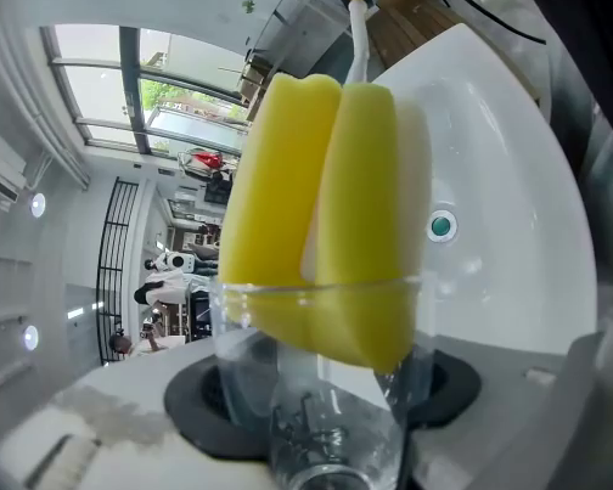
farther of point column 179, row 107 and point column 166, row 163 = point column 166, row 163
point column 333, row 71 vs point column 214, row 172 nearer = point column 333, row 71
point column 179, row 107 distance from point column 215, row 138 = 1.1 meters
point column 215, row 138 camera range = 3.6 meters
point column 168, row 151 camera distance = 3.6 meters
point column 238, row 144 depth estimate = 4.0 meters
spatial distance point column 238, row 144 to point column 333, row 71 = 3.3 meters
